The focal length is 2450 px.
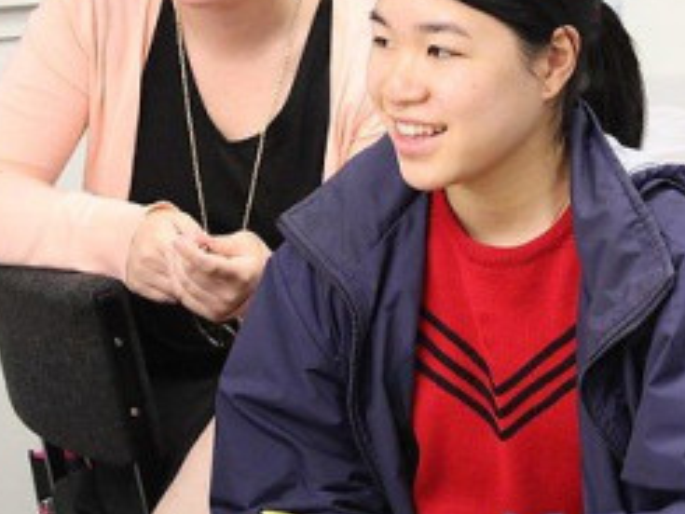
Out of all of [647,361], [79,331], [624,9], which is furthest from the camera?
[624,9]

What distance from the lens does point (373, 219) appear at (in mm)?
2433

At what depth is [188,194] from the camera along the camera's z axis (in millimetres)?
2989

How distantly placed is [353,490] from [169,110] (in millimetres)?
720

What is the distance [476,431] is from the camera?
2.40m

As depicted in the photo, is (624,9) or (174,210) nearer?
(174,210)

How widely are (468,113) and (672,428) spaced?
0.37 metres

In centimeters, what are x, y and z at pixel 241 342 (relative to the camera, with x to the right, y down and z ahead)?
(-10, 9, 249)

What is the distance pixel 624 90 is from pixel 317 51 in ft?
1.84

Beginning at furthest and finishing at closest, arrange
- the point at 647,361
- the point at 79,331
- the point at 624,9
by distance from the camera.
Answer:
the point at 624,9
the point at 79,331
the point at 647,361

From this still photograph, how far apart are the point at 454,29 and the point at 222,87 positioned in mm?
651

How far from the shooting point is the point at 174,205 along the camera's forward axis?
295 cm

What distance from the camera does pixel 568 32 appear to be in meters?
2.42

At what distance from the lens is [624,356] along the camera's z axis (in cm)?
229

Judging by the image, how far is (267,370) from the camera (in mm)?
2453

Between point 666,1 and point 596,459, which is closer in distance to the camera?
point 596,459

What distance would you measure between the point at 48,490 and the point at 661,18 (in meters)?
1.61

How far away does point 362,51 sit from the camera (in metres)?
2.99

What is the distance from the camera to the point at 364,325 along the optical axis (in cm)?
241

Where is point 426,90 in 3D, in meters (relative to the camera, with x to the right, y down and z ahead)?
(0.08, -0.16, 2.39)

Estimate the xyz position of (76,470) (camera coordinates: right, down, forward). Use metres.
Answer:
(-0.32, 0.26, 3.03)

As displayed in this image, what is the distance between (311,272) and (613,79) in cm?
38
